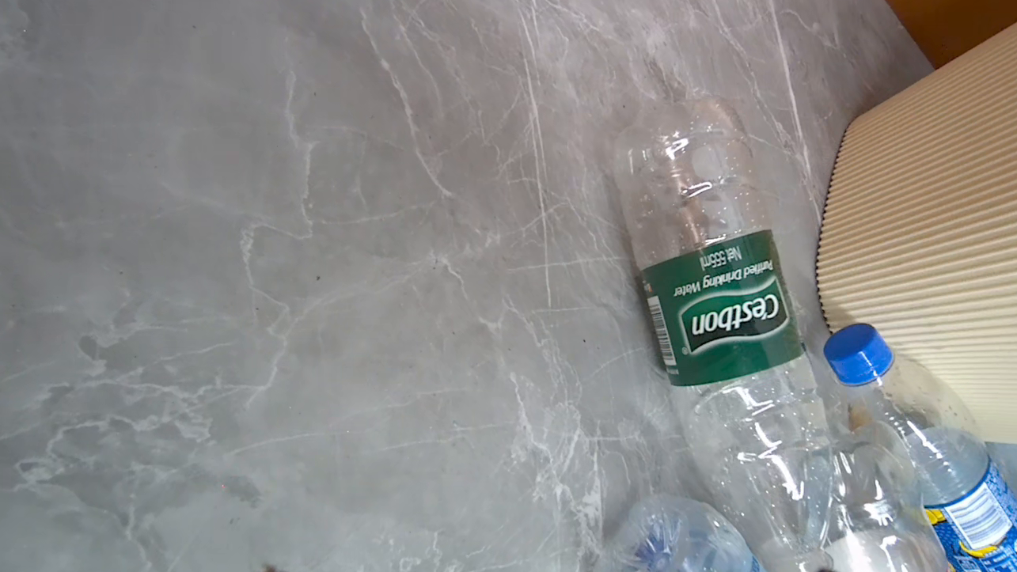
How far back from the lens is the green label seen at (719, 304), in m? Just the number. 0.235
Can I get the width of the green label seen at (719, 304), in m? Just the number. 0.060
